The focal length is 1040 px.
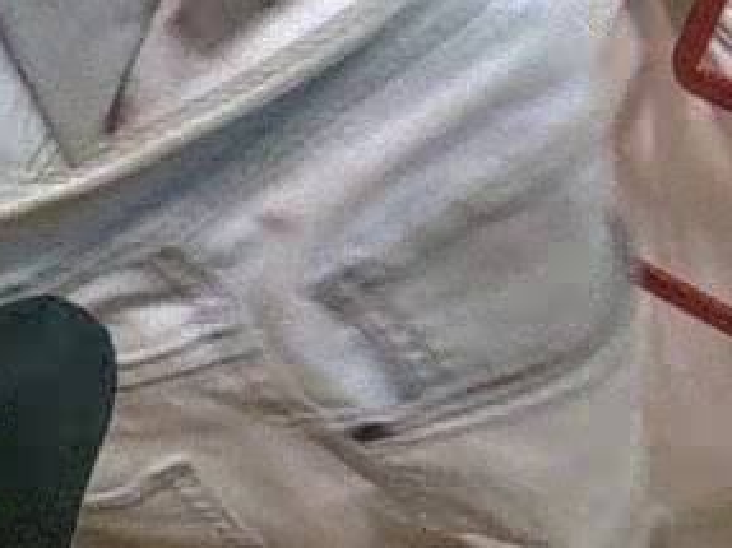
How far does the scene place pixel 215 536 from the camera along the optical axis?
0.25 metres

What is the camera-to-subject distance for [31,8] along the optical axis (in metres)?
0.35

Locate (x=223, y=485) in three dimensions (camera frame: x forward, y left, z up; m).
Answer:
(0.232, 0.032, -0.047)

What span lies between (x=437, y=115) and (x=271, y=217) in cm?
3.3

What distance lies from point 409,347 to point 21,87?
22.0 centimetres

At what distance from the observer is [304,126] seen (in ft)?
0.56

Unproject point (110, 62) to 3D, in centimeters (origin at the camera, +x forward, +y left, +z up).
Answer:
(34.5, 8.5, 7.0)

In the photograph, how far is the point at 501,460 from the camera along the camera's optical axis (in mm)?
214

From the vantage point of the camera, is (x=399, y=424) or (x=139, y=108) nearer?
(x=399, y=424)

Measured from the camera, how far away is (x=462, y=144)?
17.8cm

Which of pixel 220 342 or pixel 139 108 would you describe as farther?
pixel 139 108

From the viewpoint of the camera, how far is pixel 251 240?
0.18 meters

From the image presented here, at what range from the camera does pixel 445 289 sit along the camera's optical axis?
0.19 meters

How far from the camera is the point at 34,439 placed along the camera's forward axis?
0.08 m

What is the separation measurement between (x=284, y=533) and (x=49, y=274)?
105mm

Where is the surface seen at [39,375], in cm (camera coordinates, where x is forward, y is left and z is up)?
(8.5, 2.7, -0.8)

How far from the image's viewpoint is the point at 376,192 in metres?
0.18

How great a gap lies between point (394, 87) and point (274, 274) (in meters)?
0.04

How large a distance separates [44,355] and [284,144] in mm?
88

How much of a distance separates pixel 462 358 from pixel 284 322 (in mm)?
37
